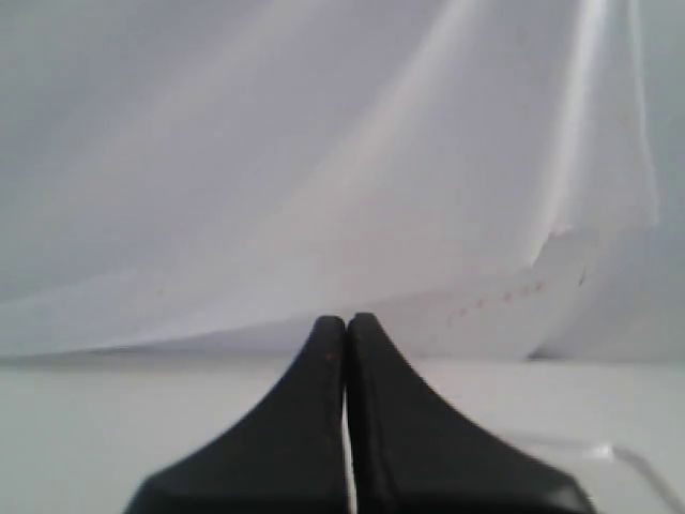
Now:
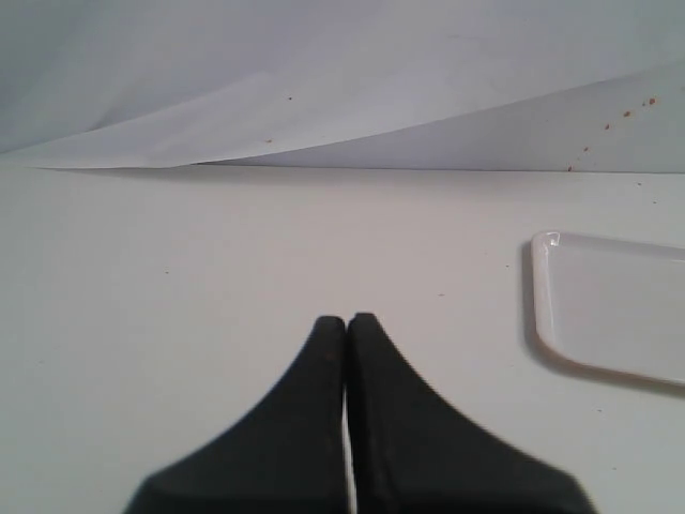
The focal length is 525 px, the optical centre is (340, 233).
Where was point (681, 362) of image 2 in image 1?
out of view
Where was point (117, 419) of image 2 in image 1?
out of view
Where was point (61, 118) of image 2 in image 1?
out of view
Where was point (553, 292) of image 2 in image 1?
hidden
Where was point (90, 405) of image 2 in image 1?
out of view
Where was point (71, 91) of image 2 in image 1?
out of view
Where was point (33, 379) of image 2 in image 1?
out of view
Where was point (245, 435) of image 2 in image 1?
on the gripper
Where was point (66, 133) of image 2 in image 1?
out of view
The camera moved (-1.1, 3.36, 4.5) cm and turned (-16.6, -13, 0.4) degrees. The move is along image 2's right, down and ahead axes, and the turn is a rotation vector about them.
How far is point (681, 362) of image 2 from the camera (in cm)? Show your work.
In image 1: out of view, so can't triangulate
Depth by eye ≈ 38.0 cm
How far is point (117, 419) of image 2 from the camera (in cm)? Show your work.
In image 1: out of view, so can't triangulate
Depth by eye ≈ 33.9 cm
